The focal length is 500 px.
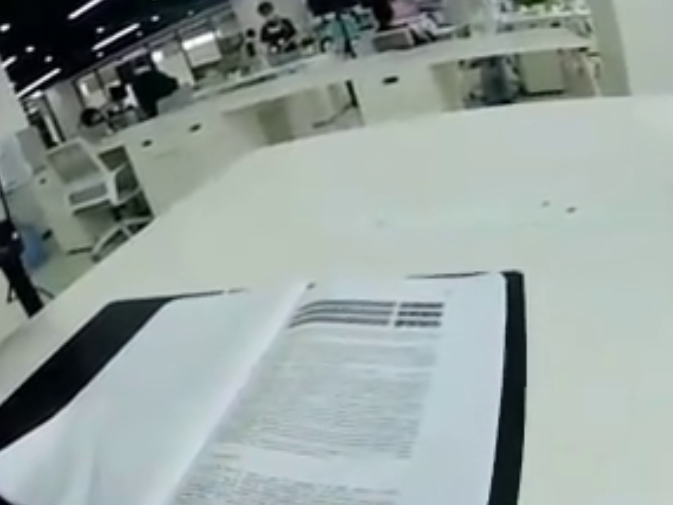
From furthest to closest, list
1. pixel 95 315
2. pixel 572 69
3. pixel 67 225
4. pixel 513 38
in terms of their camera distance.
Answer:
pixel 572 69 → pixel 67 225 → pixel 513 38 → pixel 95 315

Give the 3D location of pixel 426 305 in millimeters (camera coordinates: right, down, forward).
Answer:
(73, 41, 399)

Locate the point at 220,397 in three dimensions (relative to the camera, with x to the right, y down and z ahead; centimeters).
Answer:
(-8.3, 10.6, 34.8)

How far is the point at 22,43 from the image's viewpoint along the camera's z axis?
178.30 inches

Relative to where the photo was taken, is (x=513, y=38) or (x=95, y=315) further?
(x=513, y=38)

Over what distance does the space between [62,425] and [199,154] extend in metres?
2.49

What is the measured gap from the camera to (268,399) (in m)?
0.33

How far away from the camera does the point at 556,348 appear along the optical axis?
0.32 meters

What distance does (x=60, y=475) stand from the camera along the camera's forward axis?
0.29 metres

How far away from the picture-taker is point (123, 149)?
10.304 ft

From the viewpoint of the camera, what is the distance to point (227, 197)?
90.7 cm

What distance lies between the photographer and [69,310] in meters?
0.61

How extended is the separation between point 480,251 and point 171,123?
2.94m

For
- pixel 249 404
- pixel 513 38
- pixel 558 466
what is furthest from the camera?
pixel 513 38

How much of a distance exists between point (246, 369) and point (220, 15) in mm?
6031

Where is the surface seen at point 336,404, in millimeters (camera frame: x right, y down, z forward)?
(2, 97, 314)

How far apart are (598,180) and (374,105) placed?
1.97 m

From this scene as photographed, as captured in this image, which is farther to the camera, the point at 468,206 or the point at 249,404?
the point at 468,206

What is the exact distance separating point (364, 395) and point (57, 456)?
23.6cm

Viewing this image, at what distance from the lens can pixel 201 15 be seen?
5393 millimetres

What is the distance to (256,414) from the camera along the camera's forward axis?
0.32m

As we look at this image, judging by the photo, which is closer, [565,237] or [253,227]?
[565,237]

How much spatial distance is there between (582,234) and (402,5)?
454.3cm
